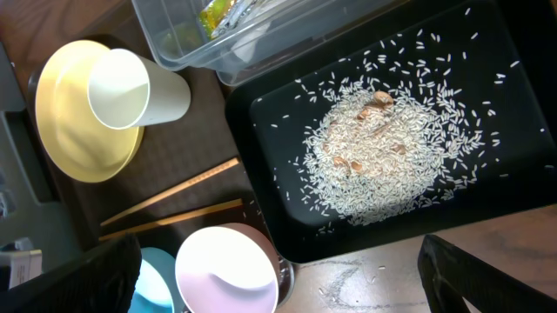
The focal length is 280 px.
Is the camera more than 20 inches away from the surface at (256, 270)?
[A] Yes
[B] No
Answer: B
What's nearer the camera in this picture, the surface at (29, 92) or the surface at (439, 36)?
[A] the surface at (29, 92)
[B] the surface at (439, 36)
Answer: B
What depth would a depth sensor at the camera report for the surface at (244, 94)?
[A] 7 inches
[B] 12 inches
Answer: B
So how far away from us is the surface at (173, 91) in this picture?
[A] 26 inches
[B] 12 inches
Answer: B
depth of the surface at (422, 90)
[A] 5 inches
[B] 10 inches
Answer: B
